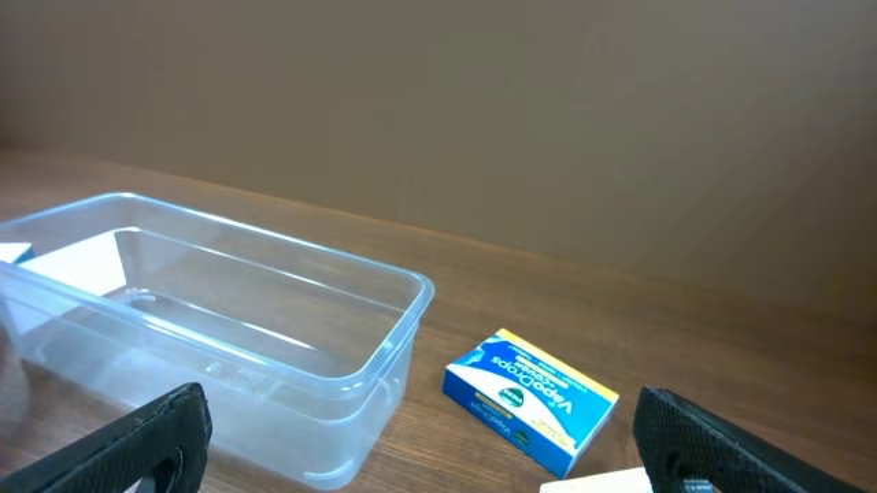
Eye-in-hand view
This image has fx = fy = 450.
Lining my fingers up with the blue box at pixel 535,399 takes a sideways move of 74 mm to the right.
The left-right offset of the container at pixel 166,296 with respect to the end effector is 261 mm to the left.
